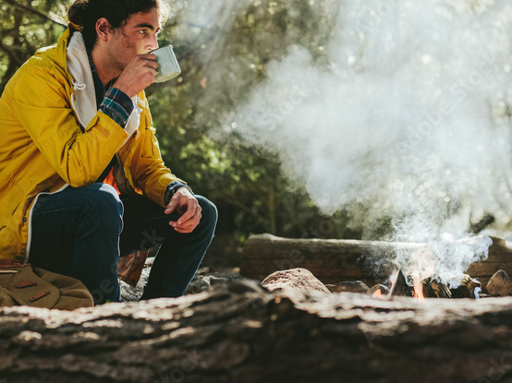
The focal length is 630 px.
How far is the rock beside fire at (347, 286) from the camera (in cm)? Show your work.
Endpoints: (326, 286), (369, 287)
Physical size ≈ 24.2 cm
Size in the image = √((369 − 326)² + (287 − 286)²) = 43 px
Depth = focal length × physical size / size in the image = 630 × 24.2 / 43 = 354.6 cm
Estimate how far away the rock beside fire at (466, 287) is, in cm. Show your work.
Endpoints: (451, 289), (479, 289)
Physical size ≈ 15.2 cm
Size in the image = 479 − 451 = 28 px
Depth = focal length × physical size / size in the image = 630 × 15.2 / 28 = 342.0 cm
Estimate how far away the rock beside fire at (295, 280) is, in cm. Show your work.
Endpoints: (261, 283), (326, 287)
Physical size ≈ 32.4 cm
Size in the image = √((326 − 261)² + (287 − 283)²) = 65 px
Depth = focal length × physical size / size in the image = 630 × 32.4 / 65 = 314.0 cm
